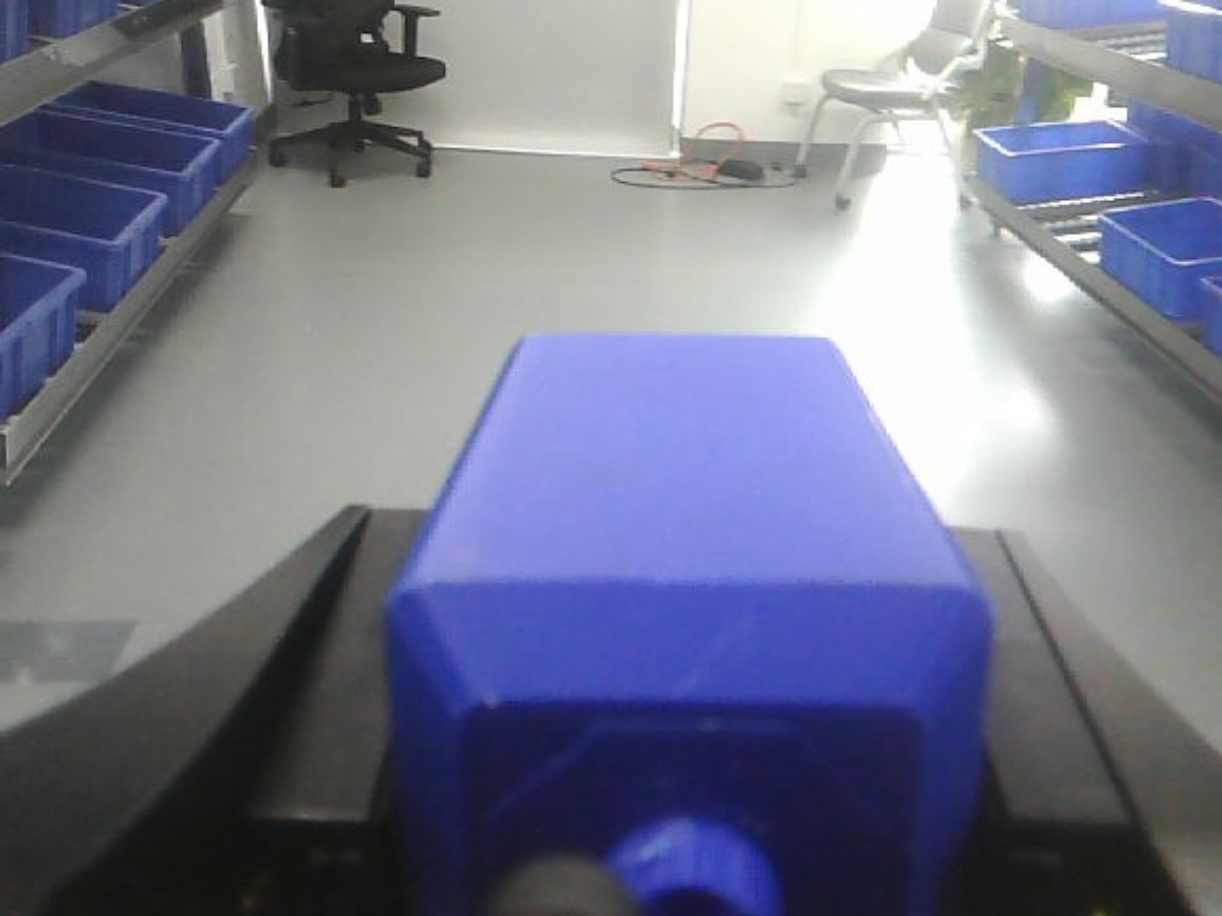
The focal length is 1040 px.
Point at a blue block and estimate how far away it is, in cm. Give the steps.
Position in the image: (691, 615)
Edge pixels: (389, 625), (990, 625)
Size in the image = 990 − 389 = 601 px
Real size ≈ 4.2 cm
Depth = focal length × real size / size in the image = 1040 × 4.2 / 601 = 7.3 cm
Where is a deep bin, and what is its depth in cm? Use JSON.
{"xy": [39, 292], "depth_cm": 197.5}
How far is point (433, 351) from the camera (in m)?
2.592
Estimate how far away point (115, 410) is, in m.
2.184
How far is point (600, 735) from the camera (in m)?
0.068
